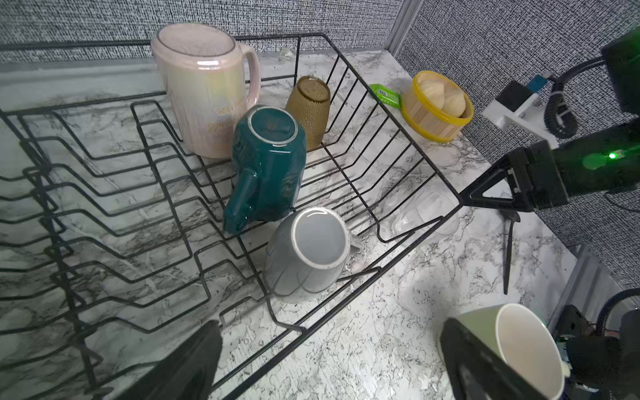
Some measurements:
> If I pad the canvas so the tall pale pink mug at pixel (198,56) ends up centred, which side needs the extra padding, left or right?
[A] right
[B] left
B
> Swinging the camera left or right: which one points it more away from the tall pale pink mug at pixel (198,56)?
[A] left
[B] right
B
